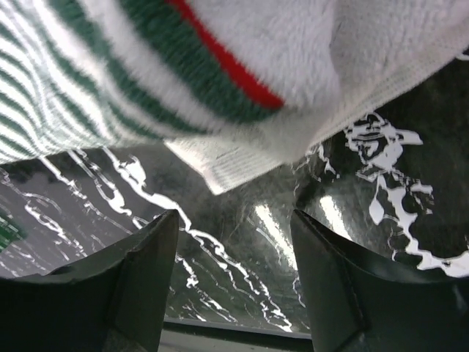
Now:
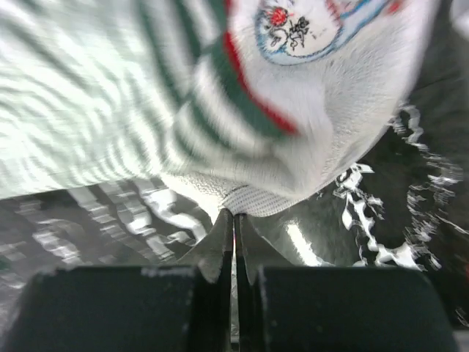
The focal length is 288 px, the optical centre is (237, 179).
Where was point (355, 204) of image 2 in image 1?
[390, 191]
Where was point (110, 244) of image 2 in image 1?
[97, 222]
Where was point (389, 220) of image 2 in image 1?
[442, 216]
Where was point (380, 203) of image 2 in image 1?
[429, 191]
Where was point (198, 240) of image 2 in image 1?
[186, 224]
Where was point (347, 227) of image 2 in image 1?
[376, 221]
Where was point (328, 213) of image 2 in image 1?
[349, 202]
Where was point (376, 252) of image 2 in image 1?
[417, 257]
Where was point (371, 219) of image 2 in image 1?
[413, 215]
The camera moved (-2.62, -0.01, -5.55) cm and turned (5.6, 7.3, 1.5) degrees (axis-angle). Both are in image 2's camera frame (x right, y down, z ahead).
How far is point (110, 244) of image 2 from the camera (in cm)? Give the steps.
Match in image 1: (97, 222)
Lens distortion: small
Without the rotation = (97, 222) rotated by (-5.6, -7.3, -1.5) degrees = (46, 260)
Parallax in x = 46 - 110 = -64 px
Pixels from centre = 46 - 237 = -191 px
Depth = (focal length · move right - pixels from centre · move ahead) / parallax = (288 · (-2.62) - (-191) · (-5.55)) / (-64) = (-754.56 - 1060.05) / (-64) = -1814.61 / (-64) = 28.4 cm
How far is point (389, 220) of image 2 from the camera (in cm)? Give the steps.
Match in image 1: (442, 216)
Lens distortion: small
Without the rotation = (442, 216) rotated by (-5.6, -7.3, -1.5) degrees = (395, 236)
Parallax in y = 236 - 220 = 16 px
Pixels from centre = 236 - 179 = 57 px
Depth = (focal length · move down - pixels from centre · move ahead) / parallax = (288 · (-0.01) - 57 · (-5.55)) / 16 = (-2.88 - (-316.35)) / 16 = 313.47 / 16 = 19.6 cm
